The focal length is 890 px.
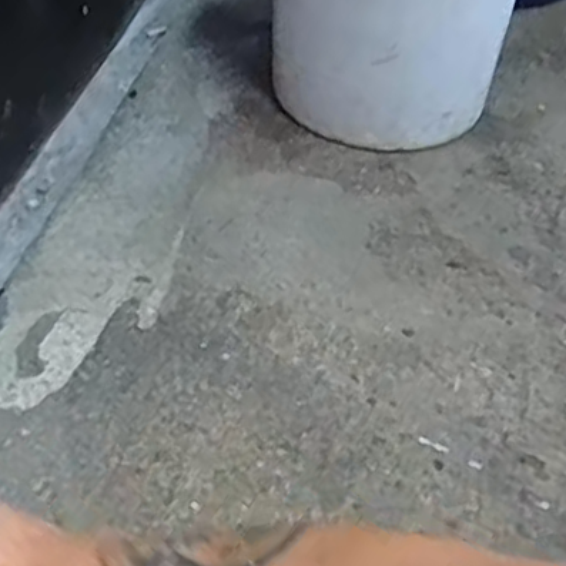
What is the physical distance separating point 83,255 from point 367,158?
34.9 centimetres

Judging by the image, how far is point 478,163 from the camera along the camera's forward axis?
1044 mm

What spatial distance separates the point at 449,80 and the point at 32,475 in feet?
2.03

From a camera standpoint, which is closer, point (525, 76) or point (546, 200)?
point (546, 200)

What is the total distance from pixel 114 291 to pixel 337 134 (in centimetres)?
35.8

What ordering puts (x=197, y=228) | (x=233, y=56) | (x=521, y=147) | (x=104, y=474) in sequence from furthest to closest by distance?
(x=233, y=56) > (x=521, y=147) > (x=197, y=228) > (x=104, y=474)

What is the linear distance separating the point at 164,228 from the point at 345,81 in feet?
0.88

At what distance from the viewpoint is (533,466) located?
750 mm

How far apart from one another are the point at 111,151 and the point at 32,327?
274 millimetres

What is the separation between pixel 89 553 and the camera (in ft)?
1.57

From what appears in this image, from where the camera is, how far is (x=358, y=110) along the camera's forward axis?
1019 mm

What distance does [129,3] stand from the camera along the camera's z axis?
122.4 centimetres

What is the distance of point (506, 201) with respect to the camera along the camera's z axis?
3.251 ft

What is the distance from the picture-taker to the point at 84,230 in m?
0.92

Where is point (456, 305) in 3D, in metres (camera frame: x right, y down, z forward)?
(0.171, 0.022, 0.876)

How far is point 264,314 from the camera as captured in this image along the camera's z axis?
2.792 ft

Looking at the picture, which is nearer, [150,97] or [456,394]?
[456,394]

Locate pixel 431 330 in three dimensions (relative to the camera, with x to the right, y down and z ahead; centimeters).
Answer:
(14.0, 4.4, 84.5)

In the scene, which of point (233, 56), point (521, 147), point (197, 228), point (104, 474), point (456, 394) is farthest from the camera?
point (233, 56)

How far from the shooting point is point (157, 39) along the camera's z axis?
3.930ft

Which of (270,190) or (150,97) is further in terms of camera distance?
(150,97)

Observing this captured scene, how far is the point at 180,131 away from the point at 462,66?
338mm

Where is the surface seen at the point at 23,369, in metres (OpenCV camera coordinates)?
(-0.228, 0.076, 0.789)
